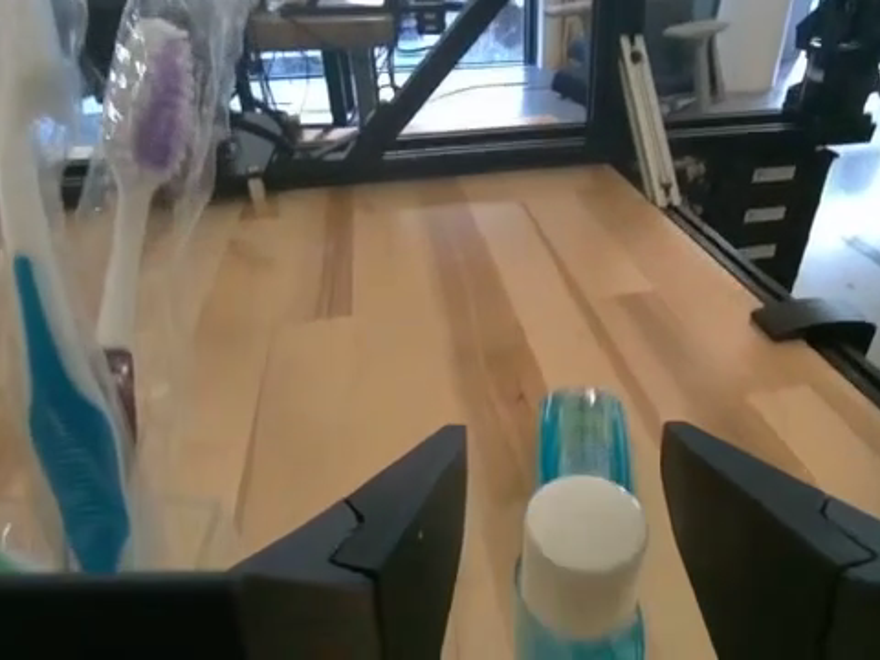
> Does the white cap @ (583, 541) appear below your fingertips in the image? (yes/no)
Yes.
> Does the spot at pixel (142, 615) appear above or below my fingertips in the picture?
Below.
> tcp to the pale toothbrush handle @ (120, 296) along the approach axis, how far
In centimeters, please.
2.1 centimeters.
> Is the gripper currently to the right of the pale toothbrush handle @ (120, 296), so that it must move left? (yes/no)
Yes.
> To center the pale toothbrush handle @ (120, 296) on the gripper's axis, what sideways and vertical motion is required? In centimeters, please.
9.2 centimeters to the left, 2.1 centimeters up.
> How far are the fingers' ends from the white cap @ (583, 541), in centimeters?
1.8 centimeters.
